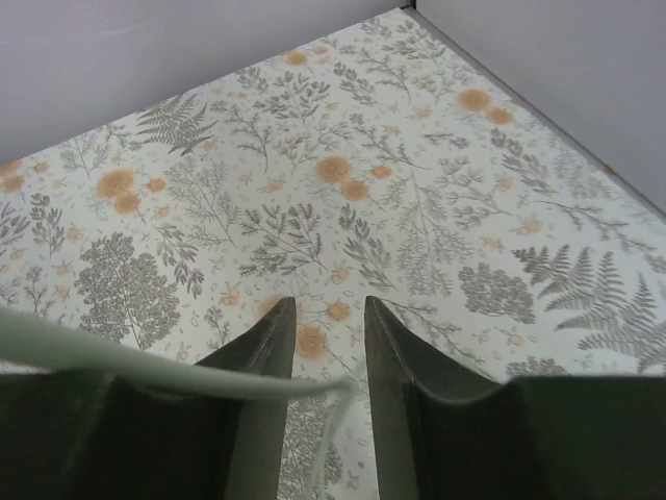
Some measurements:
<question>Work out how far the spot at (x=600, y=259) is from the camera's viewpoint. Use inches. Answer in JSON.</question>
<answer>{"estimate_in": 14.9}</answer>
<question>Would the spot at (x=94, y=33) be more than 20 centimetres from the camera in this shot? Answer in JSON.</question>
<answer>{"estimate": true}</answer>
